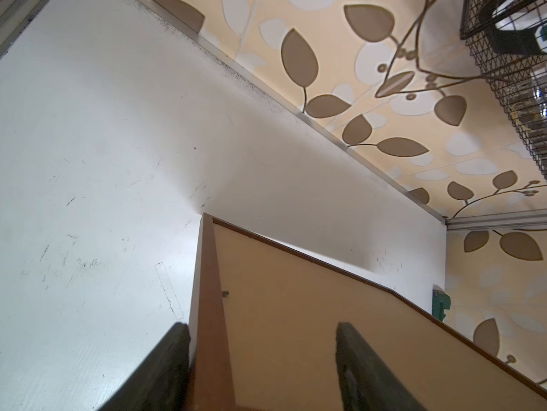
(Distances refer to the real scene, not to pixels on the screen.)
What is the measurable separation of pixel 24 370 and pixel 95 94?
355 mm

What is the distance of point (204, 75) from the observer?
0.437 m

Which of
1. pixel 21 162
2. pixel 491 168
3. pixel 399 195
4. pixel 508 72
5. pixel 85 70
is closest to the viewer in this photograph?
pixel 508 72

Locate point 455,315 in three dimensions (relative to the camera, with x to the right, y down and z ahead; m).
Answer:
(0.576, 0.327, 0.750)

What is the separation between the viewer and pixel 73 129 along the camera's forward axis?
31.9cm

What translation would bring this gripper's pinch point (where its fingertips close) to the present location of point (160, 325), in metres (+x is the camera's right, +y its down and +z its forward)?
(-0.167, 0.118, 0.244)

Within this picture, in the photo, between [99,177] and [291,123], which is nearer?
[99,177]

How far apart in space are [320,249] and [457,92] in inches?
14.88

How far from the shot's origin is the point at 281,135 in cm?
50.8

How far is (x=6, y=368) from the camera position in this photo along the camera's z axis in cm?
25.3

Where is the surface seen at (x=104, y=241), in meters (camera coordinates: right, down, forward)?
(-0.244, 0.048, 0.318)

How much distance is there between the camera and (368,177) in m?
0.637

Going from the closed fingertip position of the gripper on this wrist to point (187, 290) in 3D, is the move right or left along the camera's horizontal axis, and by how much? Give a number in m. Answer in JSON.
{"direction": "left", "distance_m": 0.135}

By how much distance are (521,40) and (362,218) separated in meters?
0.410

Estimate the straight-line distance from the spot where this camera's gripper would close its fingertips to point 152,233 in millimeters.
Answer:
317

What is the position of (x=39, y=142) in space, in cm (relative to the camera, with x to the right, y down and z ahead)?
(-32.0, -8.0, 29.8)

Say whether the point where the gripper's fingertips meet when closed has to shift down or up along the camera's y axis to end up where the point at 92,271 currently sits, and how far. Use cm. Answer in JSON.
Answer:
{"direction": "down", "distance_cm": 3.5}

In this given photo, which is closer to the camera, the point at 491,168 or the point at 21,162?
the point at 21,162

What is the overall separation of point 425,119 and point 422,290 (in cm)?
45.1

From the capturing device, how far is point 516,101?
27.0 centimetres

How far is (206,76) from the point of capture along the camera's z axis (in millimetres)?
438

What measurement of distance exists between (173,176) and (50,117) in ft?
0.577

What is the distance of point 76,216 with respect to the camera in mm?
306

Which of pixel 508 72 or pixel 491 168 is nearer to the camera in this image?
pixel 508 72

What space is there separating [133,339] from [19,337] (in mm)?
124

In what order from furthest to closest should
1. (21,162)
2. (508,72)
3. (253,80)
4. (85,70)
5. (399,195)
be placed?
(399,195), (253,80), (85,70), (21,162), (508,72)

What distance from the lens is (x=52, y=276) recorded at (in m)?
0.285
